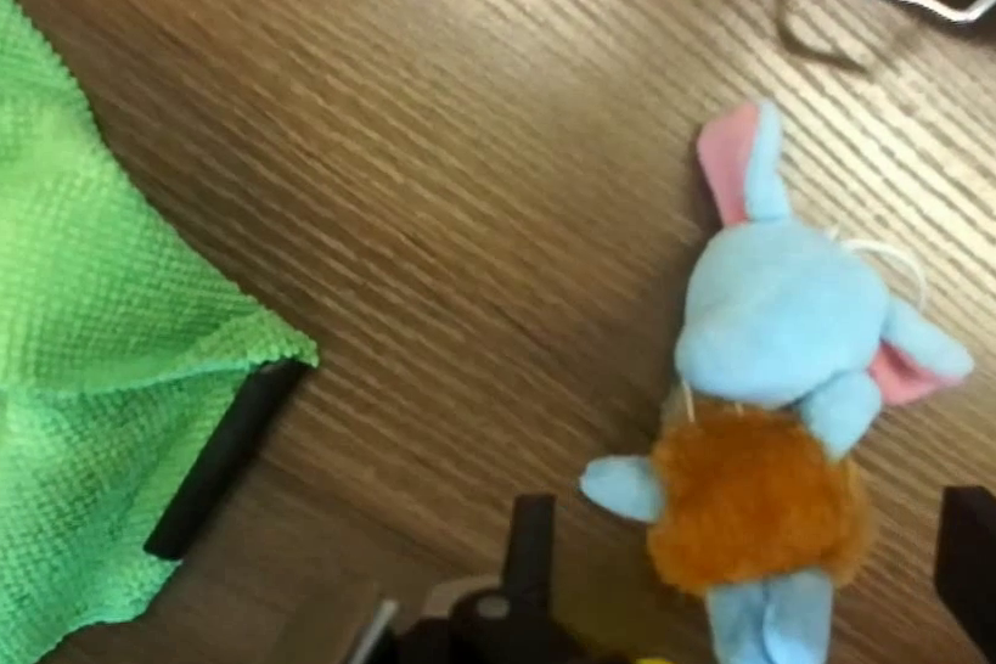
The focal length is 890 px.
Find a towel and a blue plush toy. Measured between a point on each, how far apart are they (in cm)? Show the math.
Towel: pixel (35, 366), depth ≈ 14.8 cm
Blue plush toy: pixel (783, 316), depth ≈ 15.7 cm
Difference in the image plane ≈ 12.6 cm
Depth difference = 15.7 - 14.8 = 0.9 cm
Straight-line distance = √(difference in the image plane² + depth difference²) = √(12.6² + 0.9²) = 12.6 cm
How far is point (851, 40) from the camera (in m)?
0.182
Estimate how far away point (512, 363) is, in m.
0.189
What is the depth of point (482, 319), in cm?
18.7
